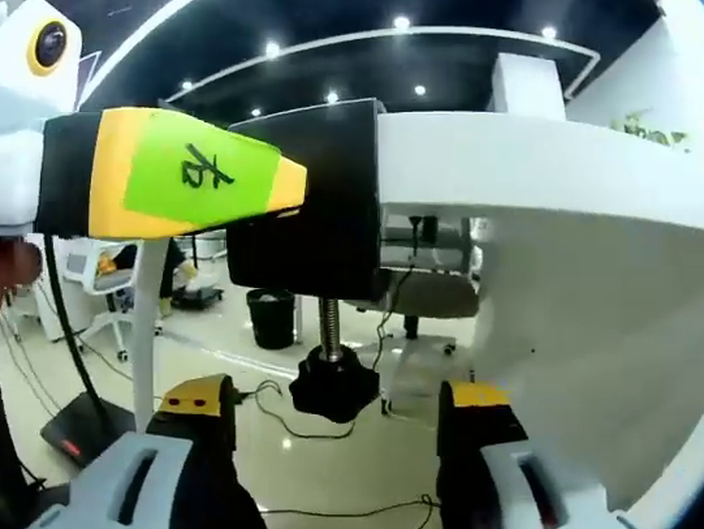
estimated depth of the spot at pixel <292, 404>	94 cm
the spot at pixel <379, 465> / the spot at pixel <137, 414> distance	69 cm
the spot at pixel <171, 90> vs the spot at pixel <268, 41> farther	The spot at pixel <171, 90>
sensor-to-spot at pixel <220, 51> distance	243 cm
the spot at pixel <379, 465> depth (from camera)	65 cm
Euclidean the spot at pixel <268, 41>–the spot at pixel <220, 51>	68 cm
